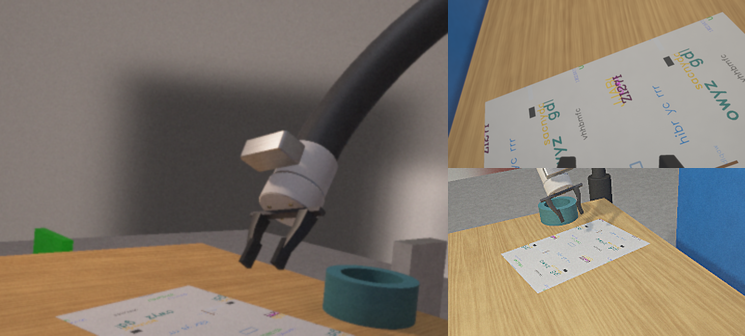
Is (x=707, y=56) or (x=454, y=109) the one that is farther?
(x=454, y=109)

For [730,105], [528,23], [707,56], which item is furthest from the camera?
[528,23]

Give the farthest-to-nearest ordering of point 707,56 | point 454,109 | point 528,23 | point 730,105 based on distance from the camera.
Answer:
point 454,109 → point 528,23 → point 707,56 → point 730,105

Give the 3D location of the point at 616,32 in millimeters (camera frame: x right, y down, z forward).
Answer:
(25, -64, 233)

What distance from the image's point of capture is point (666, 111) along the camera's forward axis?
0.17m

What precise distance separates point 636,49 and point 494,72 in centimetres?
18.4

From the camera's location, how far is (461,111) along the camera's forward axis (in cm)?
22.7

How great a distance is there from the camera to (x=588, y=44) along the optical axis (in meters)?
0.23

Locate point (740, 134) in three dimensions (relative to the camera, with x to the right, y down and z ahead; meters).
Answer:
(0.118, 0.041, 0.154)

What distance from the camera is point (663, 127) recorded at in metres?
0.17

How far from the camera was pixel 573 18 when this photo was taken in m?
0.26

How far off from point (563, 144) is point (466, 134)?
0.12 metres

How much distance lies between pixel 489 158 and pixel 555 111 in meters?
0.08

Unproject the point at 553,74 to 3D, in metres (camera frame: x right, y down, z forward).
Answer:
(-0.051, -0.011, 0.223)

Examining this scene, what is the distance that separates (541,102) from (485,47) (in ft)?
0.46

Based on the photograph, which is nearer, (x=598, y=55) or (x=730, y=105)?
(x=730, y=105)

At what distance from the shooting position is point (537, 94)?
0.21m

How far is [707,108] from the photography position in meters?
0.17

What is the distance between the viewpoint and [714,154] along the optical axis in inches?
5.95

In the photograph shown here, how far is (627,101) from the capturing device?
188 millimetres

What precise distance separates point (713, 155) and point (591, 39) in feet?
0.57

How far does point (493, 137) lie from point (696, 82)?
8.50 inches
